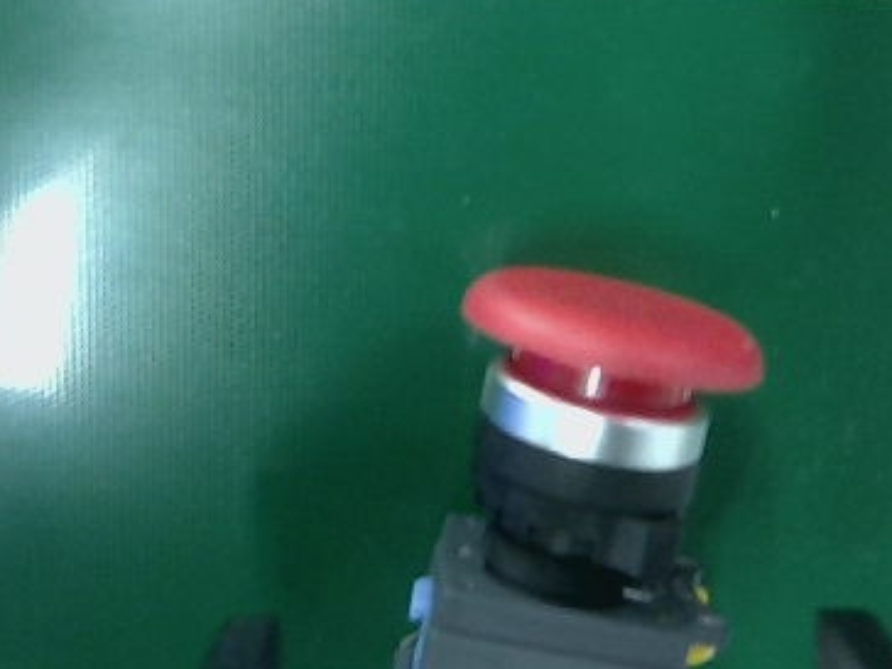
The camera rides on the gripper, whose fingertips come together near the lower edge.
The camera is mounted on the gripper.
Tell me the end-effector-frame translation to the red-capped button at (613, 339).
Options: right by 0.3 inches, then down by 1.9 inches, then back by 0.3 inches | right by 0.3 inches, then up by 1.9 inches, then back by 0.3 inches
-> right by 0.3 inches, then up by 1.9 inches, then back by 0.3 inches
